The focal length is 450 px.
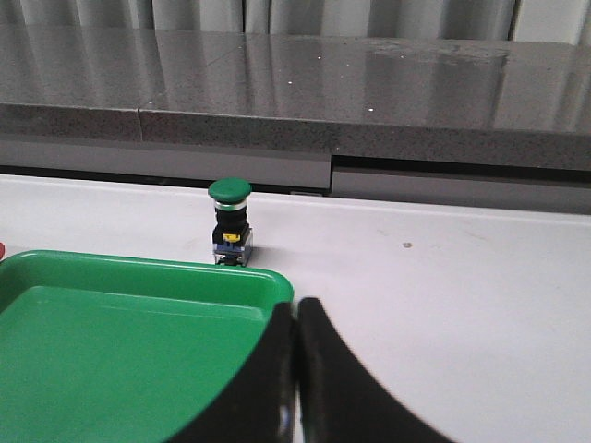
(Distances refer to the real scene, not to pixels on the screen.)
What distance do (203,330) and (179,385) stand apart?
2.06 inches

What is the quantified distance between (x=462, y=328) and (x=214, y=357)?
0.193 meters

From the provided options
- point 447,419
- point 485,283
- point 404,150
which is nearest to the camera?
point 447,419

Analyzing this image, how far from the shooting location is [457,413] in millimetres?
294

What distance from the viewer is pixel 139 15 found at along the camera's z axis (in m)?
1.069

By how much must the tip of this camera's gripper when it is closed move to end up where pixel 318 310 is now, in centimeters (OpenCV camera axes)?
(0.3, -0.9, -1.1)

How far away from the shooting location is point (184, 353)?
0.333 metres

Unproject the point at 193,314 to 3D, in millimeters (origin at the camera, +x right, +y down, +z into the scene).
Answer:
(-81, 84, 370)

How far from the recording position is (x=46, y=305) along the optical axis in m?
0.376

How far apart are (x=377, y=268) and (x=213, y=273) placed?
0.505ft

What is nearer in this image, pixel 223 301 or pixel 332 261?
pixel 223 301

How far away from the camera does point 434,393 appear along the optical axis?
0.307 metres

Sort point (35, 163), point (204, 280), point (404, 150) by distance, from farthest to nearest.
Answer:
point (35, 163) → point (404, 150) → point (204, 280)

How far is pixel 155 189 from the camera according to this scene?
0.566 metres

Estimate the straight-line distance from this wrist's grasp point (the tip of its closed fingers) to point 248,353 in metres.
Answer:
0.232

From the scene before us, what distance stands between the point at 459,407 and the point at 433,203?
287 millimetres

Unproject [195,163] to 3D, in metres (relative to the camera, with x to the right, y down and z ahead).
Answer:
(-0.120, -0.058, 0.560)

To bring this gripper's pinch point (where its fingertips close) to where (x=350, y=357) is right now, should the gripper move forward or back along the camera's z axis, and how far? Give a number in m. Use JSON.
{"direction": "back", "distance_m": 0.032}

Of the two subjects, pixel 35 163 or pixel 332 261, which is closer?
pixel 332 261

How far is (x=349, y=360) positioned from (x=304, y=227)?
0.409 metres

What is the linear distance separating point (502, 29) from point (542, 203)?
0.633 metres

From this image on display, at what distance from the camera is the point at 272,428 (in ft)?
0.206

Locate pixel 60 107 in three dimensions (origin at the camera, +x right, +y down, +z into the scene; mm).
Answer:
(-269, -120, 531)

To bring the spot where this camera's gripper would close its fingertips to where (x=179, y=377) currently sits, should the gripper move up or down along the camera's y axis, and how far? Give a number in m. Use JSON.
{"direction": "down", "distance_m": 0.082}

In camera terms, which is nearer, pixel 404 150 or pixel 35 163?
pixel 404 150

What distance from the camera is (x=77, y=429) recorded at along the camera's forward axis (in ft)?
0.913

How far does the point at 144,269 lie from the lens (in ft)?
1.258
